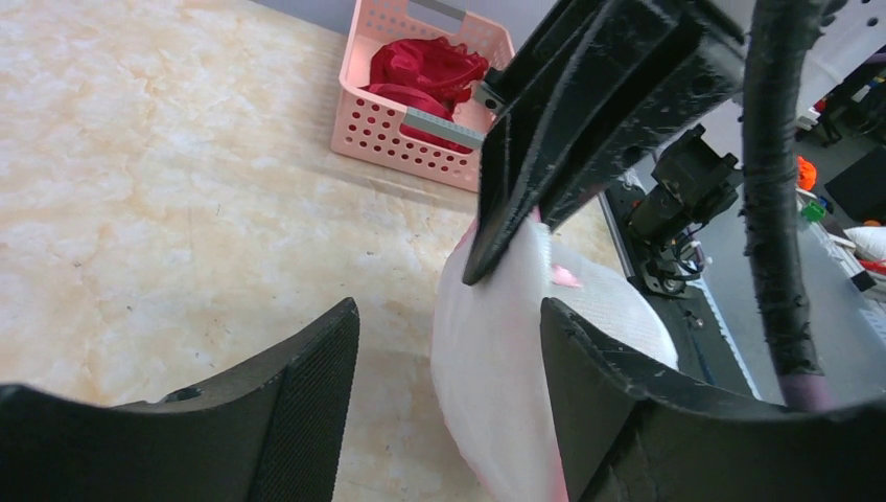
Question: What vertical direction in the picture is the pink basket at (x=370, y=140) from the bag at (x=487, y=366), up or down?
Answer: up

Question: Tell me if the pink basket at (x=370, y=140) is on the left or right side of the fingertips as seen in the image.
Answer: left

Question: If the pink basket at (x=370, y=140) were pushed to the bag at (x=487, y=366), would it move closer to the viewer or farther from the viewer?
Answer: closer

